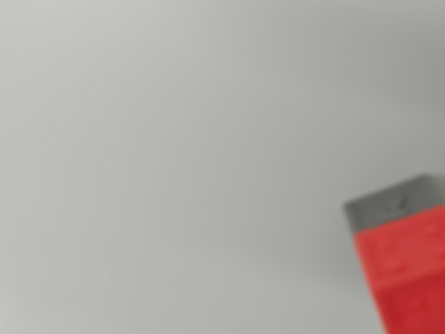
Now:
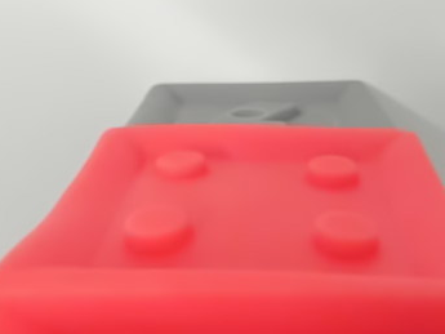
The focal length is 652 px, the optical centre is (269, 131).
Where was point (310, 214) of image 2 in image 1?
[431, 244]
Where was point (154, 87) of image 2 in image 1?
[345, 204]
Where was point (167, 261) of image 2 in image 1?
[404, 268]
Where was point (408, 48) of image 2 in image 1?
[440, 154]
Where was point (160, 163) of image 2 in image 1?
[385, 243]
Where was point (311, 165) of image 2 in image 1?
[426, 229]
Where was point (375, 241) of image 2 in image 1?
out of view
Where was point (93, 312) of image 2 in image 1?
[395, 283]
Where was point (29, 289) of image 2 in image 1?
[380, 283]
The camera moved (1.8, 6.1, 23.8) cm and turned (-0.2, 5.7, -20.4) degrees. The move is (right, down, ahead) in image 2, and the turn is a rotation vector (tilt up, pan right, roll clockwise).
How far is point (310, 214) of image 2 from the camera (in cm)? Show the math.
Match in image 1: (431, 244)
Lens distortion: small
Without the rotation = (431, 244) rotated by (0.2, -5.7, 20.4) degrees = (317, 277)
Shift in y = 277 - 214 = 63 px
Pixels from centre = 277 - 131 = 146 px
Depth = (focal length * move down - pixels from centre * move ahead) / shift = (652 * 6.1 - 146 * 23.8) / 63 = (3977.2 - 3474.8) / 63 = 502.4 / 63 = 8.0 cm
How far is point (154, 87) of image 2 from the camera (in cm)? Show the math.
Match in image 1: (345, 204)
Lens distortion: small
Without the rotation = (345, 204) rotated by (0.2, -5.7, 20.4) degrees = (252, 212)
Shift in y = 212 - 87 = 125 px
Pixels from centre = 212 - 131 = 81 px
Depth = (focal length * move down - pixels from centre * move ahead) / shift = (652 * 6.1 - 81 * 23.8) / 125 = (3977.2 - 1927.8) / 125 = 2049.4 / 125 = 16.4 cm
